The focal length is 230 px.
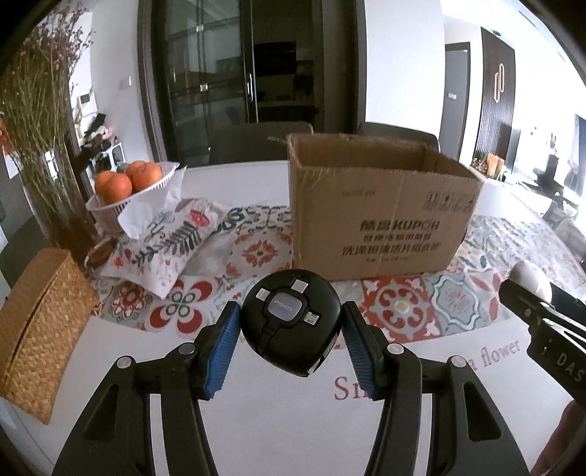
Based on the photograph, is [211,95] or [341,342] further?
[211,95]

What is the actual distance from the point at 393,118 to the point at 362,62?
0.434 metres

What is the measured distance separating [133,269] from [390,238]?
33.0 cm

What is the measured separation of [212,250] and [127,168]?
13.03 inches

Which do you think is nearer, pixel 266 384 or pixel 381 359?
pixel 381 359

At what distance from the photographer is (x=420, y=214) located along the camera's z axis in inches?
8.43

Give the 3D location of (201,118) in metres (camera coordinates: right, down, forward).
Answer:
(-0.658, -0.967, 1.364)

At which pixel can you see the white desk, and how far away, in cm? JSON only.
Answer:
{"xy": [278, 421], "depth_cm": 15.7}

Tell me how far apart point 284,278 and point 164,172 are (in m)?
0.561

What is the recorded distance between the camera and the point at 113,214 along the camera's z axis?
0.360 meters

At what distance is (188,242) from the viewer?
0.301m

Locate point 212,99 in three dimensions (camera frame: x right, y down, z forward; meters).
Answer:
(-0.552, -1.065, 1.270)

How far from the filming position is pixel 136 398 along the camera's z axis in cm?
4.7

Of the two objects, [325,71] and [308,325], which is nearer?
[308,325]

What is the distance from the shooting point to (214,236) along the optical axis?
0.369 metres

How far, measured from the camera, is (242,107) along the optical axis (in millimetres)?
1316

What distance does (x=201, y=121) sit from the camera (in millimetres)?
1380

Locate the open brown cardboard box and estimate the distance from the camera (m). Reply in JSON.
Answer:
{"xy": [380, 212], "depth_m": 0.213}

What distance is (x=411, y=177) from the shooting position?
0.186 m
